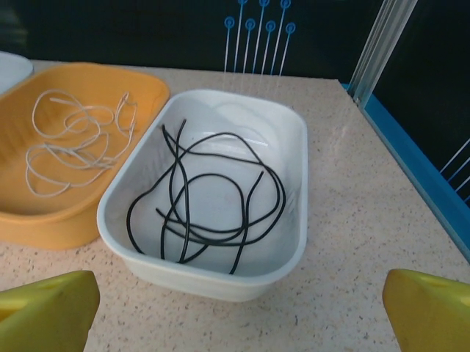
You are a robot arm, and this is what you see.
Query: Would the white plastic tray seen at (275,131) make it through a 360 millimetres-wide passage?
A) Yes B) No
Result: A
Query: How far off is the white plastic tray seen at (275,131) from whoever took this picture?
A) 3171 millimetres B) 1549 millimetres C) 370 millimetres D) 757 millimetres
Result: C
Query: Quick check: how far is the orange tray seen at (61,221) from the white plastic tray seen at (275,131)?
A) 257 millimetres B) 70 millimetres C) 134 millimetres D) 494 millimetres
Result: A
